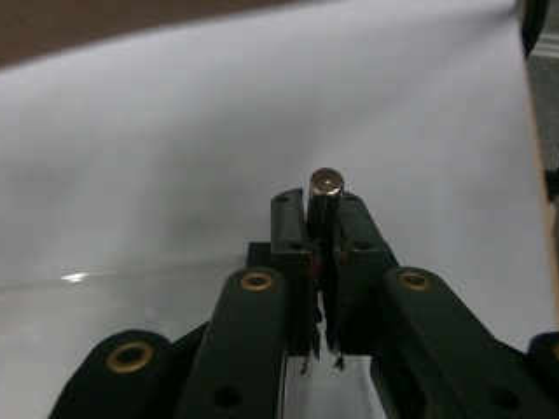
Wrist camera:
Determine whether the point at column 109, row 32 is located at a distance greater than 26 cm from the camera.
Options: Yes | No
No
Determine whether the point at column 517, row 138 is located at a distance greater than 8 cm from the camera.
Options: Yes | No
Yes
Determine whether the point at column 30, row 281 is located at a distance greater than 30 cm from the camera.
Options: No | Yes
No
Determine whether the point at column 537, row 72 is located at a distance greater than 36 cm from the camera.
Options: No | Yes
Yes
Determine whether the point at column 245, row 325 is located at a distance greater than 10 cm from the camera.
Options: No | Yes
No
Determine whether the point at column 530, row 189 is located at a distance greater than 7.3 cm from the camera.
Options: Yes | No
Yes
